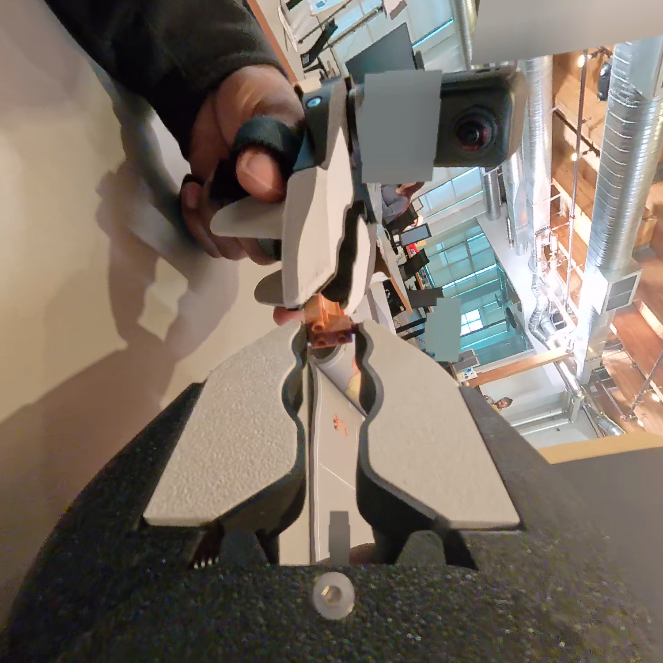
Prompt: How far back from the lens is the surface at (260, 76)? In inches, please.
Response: 8.0

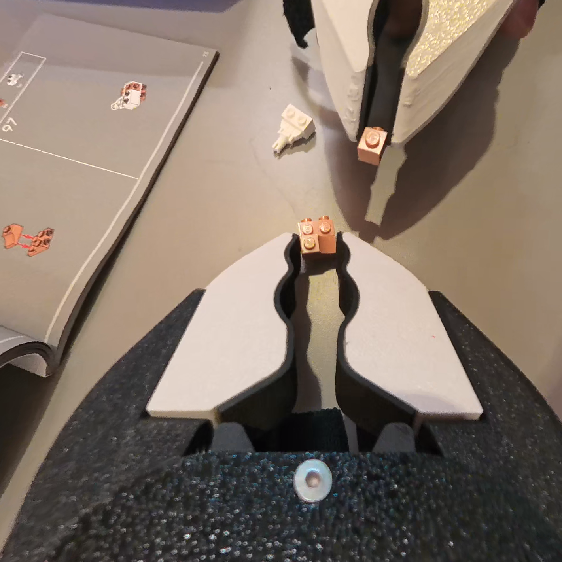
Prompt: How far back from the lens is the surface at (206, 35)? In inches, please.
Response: 7.9

